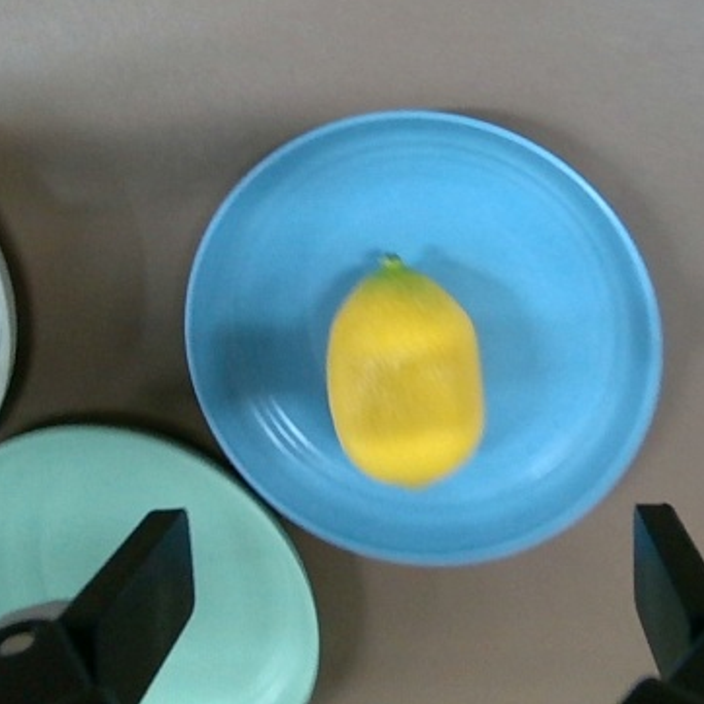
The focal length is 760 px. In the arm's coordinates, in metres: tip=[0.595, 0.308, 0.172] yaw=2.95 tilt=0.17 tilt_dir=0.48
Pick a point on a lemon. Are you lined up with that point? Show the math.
Lemon: at (405, 378)
Going straight down, the gripper lands at: (483, 300)
Error right in the image ≈ -0.025 m
Error up in the image ≈ -0.015 m
Image right, in the arm's axes = (cos(yaw), sin(yaw)) = (cos(2.95), sin(2.95)) = (-0.982, 0.190)
Image up, in the arm's axes = (-sin(yaw), cos(yaw)) = (-0.190, -0.982)
Move = error right * image right + error up * image up = -0.025 * (-0.982, 0.190) + (-0.015) * (-0.190, -0.982) = (0.027, 0.010) m
Target = tip + move = (0.595, 0.308) + (0.027, 0.010) = (0.622, 0.318) m
Distance to move = sqrt(0.027^2 + 0.010^2) = 0.029 m
Lined up (within 0.02 m)? 0.029 >= 0.02, so no
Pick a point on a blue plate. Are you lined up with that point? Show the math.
Blue plate: at (564, 281)
Going straight down, the gripper lands at: (483, 300)
Error right in the image ≈ 0.035 m
Error up in the image ≈ 0.010 m
Image right, in the arm's axes = (cos(yaw), sin(yaw)) = (cos(2.95), sin(2.95)) = (-0.982, 0.190)
Image up, in the arm's axes = (-sin(yaw), cos(yaw)) = (-0.190, -0.982)
Move = error right * image right + error up * image up = 0.035 * (-0.982, 0.190) + 0.010 * (-0.190, -0.982) = (-0.036, -0.003) m
Target = tip + move = (0.595, 0.308) + (-0.036, -0.003) = (0.559, 0.305) m
Distance to move = sqrt((-0.036)^2 + (-0.003)^2) = 0.036 m
Lined up (within 0.02 m)? 0.036 >= 0.02, so no
